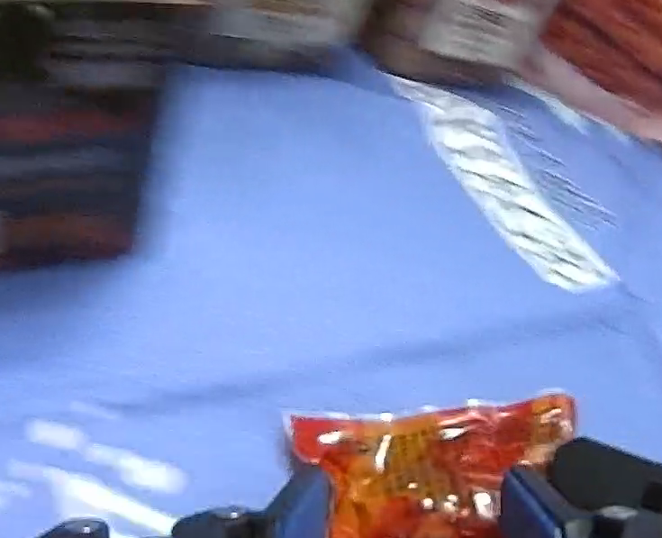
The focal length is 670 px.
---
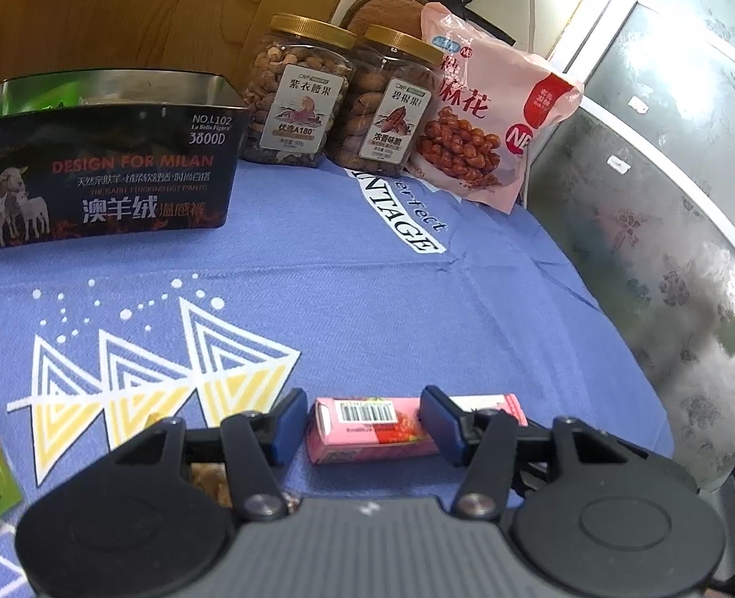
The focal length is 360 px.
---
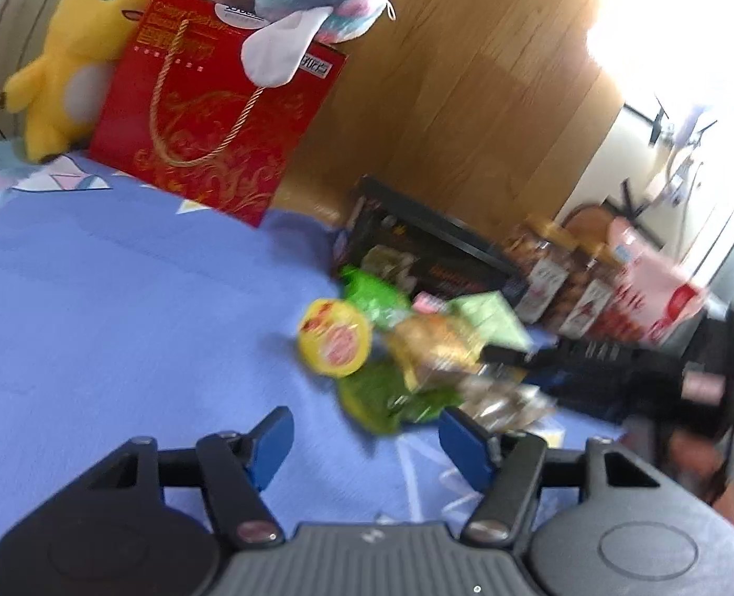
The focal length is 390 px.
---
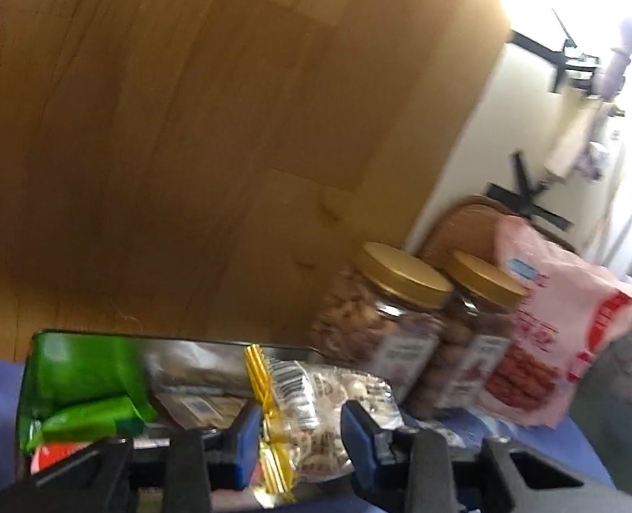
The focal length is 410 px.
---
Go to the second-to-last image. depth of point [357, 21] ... 28.9cm
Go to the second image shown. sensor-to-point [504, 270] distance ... 34.2cm
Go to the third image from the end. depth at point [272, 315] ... 19.2cm
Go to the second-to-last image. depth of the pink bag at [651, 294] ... 54.8cm
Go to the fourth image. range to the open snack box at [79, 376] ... 21.7cm
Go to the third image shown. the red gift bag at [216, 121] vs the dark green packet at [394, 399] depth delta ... 7.1cm
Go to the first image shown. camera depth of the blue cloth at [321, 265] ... 22.7cm
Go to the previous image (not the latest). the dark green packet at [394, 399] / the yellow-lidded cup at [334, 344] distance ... 5.1cm
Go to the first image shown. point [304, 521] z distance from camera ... 11.0cm
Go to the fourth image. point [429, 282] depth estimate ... 34.9cm
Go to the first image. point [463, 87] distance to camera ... 35.8cm
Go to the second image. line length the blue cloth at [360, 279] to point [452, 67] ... 30.9cm
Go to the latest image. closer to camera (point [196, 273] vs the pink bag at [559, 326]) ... Point [196, 273]
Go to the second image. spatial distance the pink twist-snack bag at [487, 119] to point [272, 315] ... 36.0cm
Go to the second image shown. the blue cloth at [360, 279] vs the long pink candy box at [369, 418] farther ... The blue cloth
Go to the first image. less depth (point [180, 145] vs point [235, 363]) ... Point [235, 363]
